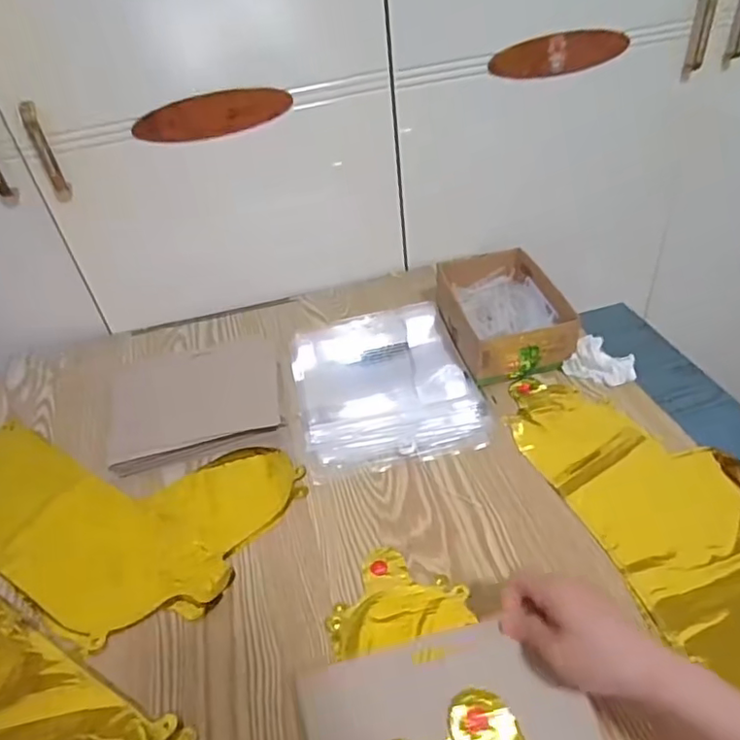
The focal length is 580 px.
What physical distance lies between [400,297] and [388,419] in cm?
25.6

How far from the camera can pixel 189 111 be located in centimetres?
72.2

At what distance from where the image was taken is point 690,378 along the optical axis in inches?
27.94

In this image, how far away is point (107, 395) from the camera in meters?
0.729

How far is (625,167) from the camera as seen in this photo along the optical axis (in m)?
1.081

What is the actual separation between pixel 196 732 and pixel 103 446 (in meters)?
0.348

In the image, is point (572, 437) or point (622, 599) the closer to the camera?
point (622, 599)

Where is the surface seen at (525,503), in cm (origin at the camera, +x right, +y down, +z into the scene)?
(15.2, 13.0, 56.4)

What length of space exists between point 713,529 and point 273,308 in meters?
0.635

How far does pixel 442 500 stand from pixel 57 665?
1.201 ft

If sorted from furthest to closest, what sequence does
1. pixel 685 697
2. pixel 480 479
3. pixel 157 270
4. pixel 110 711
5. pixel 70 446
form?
pixel 157 270 → pixel 70 446 → pixel 480 479 → pixel 110 711 → pixel 685 697

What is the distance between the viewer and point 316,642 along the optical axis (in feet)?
1.574

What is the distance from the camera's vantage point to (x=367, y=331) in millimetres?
802

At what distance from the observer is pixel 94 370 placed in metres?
0.771

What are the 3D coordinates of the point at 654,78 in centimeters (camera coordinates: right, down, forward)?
(47.4, -48.7, 96.5)

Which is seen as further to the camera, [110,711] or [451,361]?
[451,361]

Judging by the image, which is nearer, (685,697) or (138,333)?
(685,697)

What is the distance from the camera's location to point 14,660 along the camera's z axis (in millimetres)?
487

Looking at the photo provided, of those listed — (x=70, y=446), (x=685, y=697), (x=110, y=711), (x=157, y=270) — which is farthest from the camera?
(x=157, y=270)

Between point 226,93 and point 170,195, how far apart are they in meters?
0.181

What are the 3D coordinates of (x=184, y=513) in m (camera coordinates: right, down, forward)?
(-0.191, 0.147, 0.594)

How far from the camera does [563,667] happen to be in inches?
14.82

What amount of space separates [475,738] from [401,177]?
70.5cm
